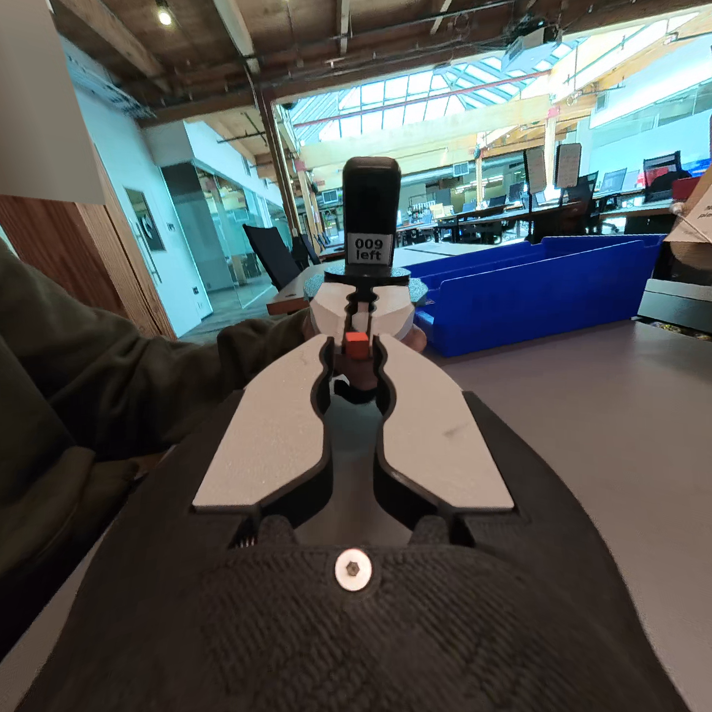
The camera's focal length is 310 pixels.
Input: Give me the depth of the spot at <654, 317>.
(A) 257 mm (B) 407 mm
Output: B
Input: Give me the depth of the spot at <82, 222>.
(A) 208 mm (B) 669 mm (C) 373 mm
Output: B
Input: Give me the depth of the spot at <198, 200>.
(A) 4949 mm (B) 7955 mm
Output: A
